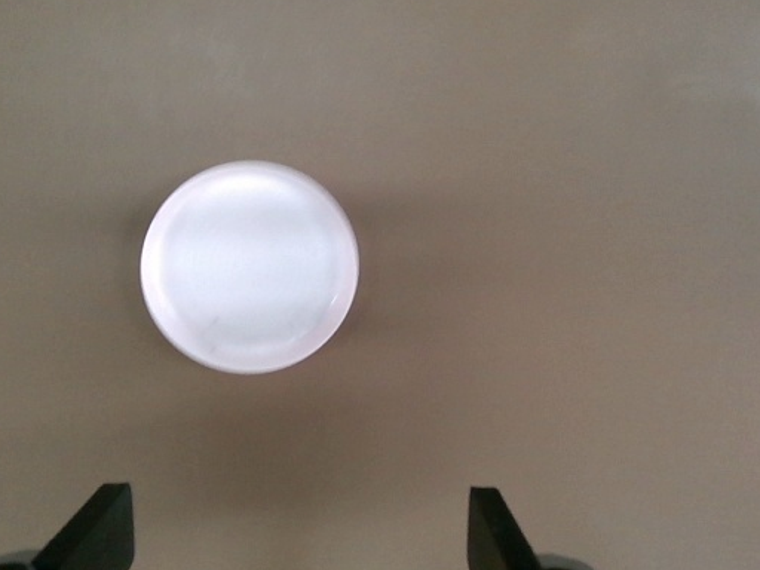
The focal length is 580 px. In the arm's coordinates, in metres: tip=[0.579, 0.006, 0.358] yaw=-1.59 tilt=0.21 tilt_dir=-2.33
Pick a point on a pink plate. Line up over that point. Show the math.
Pink plate: pixel (250, 266)
Spot straight below the gripper: (264, 258)
Error right in the image ≈ -0.013 m
Error up in the image ≈ -0.006 m
Image right, in the arm's axes = (cos(yaw), sin(yaw)) = (cos(-1.59), sin(-1.59)) = (-0.019, -1.000)
Image up, in the arm's axes = (-sin(yaw), cos(yaw)) = (1.000, -0.019)
Move = error right * image right + error up * image up = -0.013 * (-0.019, -1.000) + (-0.006) * (1.000, -0.019) = (-0.006, 0.013) m
Goal = tip + move = (0.579, 0.006) + (-0.006, 0.013) = (0.573, 0.019) m
Distance to move = sqrt((-0.006)^2 + 0.013^2) = 0.014 m
Lined up already (within 0.02 m)? 0.014 < 0.02, so yes
